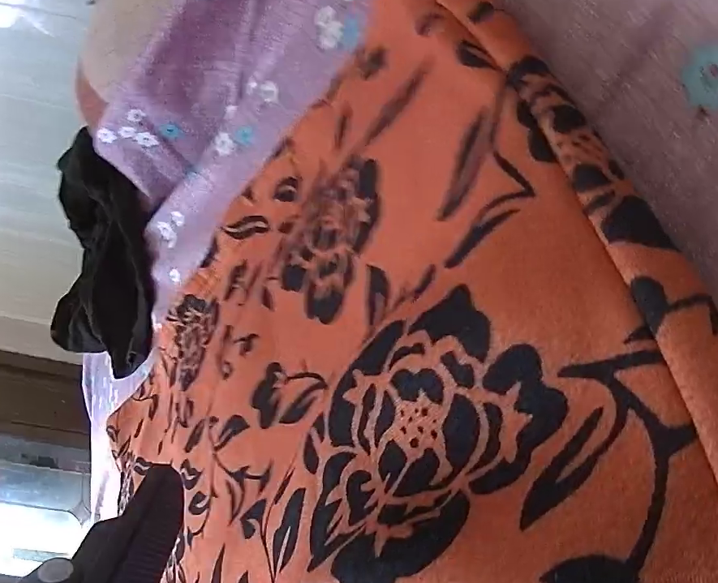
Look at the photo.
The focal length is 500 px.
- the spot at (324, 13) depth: 32.4 cm
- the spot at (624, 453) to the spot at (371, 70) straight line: 18.6 cm
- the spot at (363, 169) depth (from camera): 19.0 cm
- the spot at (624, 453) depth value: 7.7 cm
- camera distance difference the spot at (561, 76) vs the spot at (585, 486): 6.7 cm
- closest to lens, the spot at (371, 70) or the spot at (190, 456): the spot at (371, 70)
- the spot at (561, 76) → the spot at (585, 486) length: 12.9 cm
